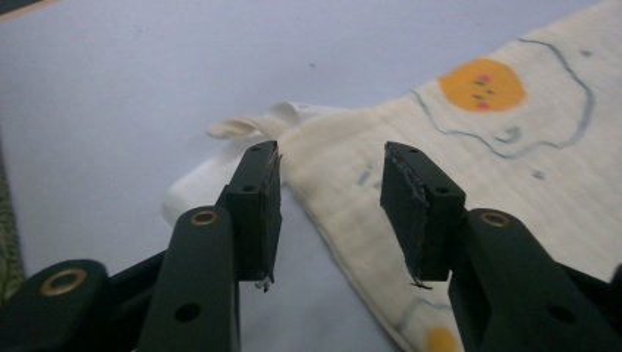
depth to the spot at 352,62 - 16.1 cm
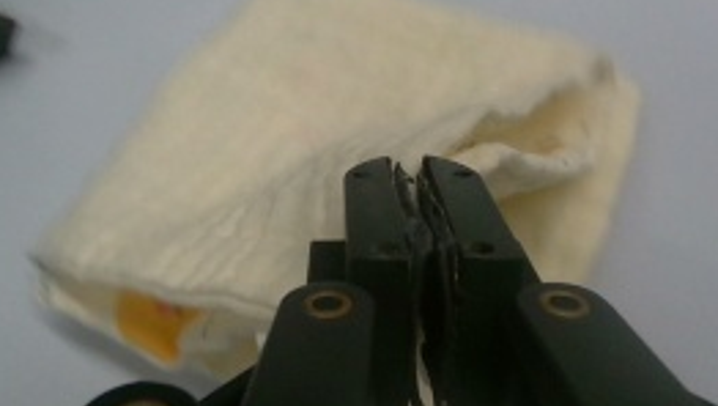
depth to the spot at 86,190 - 21.5 cm
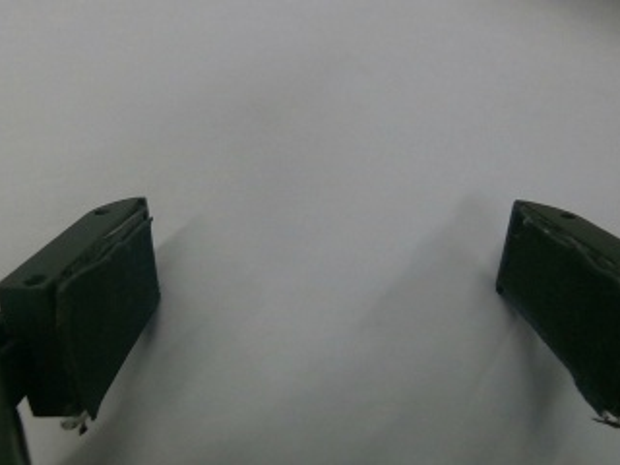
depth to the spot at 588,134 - 13.8 cm
